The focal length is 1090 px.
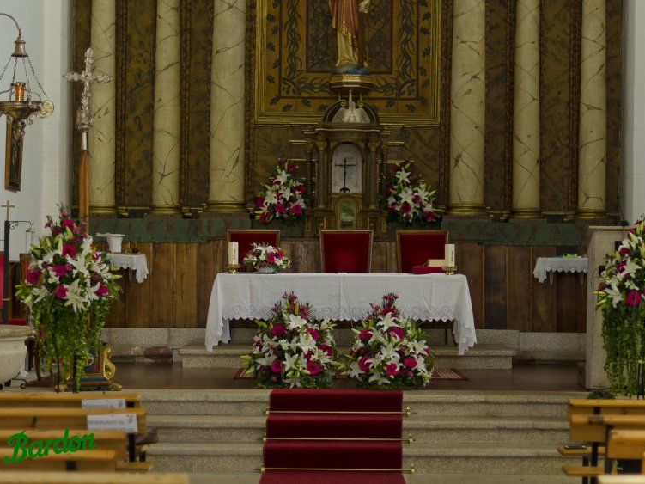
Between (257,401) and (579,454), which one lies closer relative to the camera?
(579,454)

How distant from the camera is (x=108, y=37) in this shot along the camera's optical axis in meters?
13.1

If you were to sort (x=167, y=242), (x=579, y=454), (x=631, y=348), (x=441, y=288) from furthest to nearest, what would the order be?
(x=167, y=242)
(x=441, y=288)
(x=631, y=348)
(x=579, y=454)

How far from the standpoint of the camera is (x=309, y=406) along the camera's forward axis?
8.63 meters

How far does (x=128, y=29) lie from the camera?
13468 millimetres

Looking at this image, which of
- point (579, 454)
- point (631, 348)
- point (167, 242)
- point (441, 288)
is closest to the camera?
point (579, 454)

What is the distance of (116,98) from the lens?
13345 millimetres

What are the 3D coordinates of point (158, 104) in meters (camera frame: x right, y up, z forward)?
(-1.97, 1.65, 13.10)

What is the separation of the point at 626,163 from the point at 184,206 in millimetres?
5408

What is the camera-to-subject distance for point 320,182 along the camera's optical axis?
42.2 ft

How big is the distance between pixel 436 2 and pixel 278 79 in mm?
2198

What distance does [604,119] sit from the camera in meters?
13.0

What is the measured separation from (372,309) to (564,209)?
428cm

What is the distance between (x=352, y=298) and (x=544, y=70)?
4.62m

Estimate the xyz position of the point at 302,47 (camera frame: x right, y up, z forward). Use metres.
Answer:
(-0.25, 2.42, 13.54)

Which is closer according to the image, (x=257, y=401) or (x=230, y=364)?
(x=257, y=401)

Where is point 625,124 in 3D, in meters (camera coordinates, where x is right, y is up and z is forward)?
(3.66, 1.42, 13.07)

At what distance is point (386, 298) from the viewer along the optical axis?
9541 mm

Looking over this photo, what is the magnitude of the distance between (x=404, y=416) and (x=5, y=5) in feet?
19.9

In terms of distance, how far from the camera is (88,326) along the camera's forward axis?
8.78 metres

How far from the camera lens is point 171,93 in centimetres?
1311

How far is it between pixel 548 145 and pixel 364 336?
5.12m

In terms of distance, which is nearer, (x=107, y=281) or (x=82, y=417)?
(x=82, y=417)
